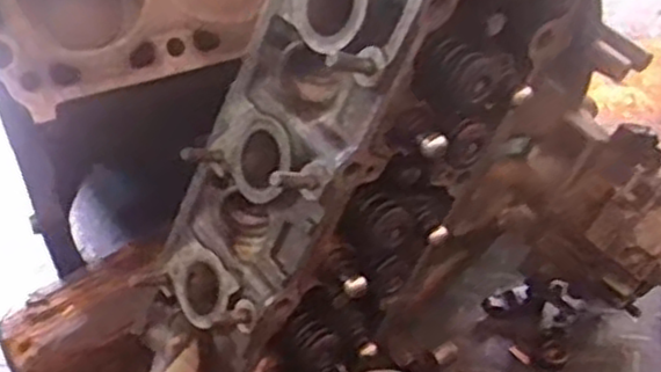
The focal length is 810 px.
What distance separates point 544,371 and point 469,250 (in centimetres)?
11.0

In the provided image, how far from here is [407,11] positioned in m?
0.40

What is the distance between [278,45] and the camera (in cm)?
46.5

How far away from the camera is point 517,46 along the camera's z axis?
46.3cm

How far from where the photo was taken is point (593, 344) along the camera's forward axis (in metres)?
0.63

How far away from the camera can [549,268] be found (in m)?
0.64

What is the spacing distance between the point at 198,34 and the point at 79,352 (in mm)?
241

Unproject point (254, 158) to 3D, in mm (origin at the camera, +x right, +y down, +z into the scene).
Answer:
(-43, -15, 465)

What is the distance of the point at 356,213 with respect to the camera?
47.4 centimetres

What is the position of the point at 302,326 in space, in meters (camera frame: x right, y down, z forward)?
(-0.018, 0.087, 0.497)

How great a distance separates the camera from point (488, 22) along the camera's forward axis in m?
0.43

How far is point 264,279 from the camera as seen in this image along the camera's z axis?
467 mm

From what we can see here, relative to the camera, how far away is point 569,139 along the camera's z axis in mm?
604

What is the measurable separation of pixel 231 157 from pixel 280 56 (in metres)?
0.06

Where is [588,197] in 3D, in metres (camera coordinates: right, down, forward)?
(0.186, 0.010, 0.594)
